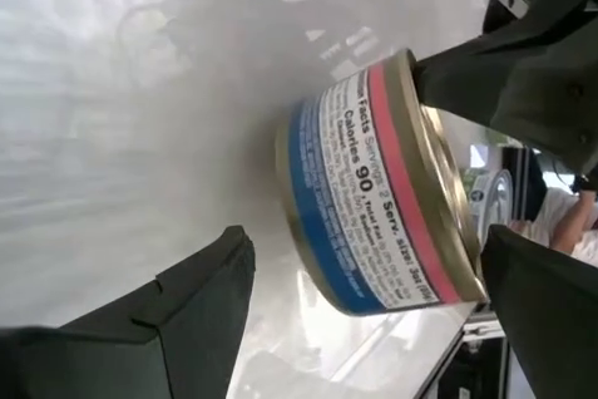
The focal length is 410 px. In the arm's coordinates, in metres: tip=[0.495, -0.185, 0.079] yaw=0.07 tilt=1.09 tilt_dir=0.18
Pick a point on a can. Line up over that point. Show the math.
Can: at (380, 218)
Going straight down, the gripper lands at: (342, 242)
Offset right in the image: about 0.004 m
Offset up in the image: about 0.007 m
Image right, in the arm's axes = (cos(yaw), sin(yaw)) = (cos(0.07), sin(0.07)) = (0.998, 0.070)
Image up, in the arm's axes = (-sin(yaw), cos(yaw)) = (-0.070, 0.998)
Move = offset right * image right + offset up * image up = 0.004 * (0.998, 0.070) + 0.007 * (-0.070, 0.998) = (0.004, 0.007) m
Goal = tip + move = (0.495, -0.185) + (0.004, 0.007) = (0.499, -0.178) m
Distance to move = sqrt(0.004^2 + 0.007^2) = 0.008 m
Lined up before moving (within 0.02 m)? 0.008 < 0.02, so yes
